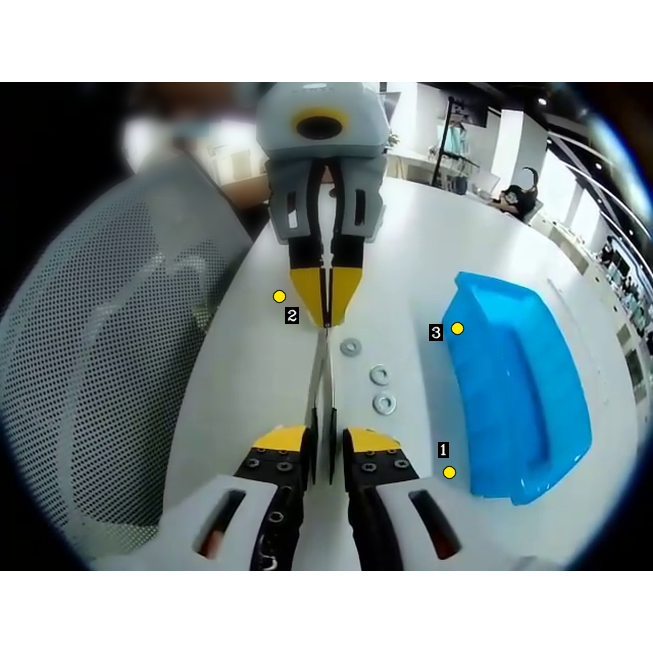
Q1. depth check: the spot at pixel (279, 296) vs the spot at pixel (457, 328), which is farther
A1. the spot at pixel (279, 296)

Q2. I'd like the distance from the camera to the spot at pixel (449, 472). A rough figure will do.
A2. 10 cm

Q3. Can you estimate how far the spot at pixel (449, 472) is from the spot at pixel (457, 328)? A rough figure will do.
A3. 11 cm

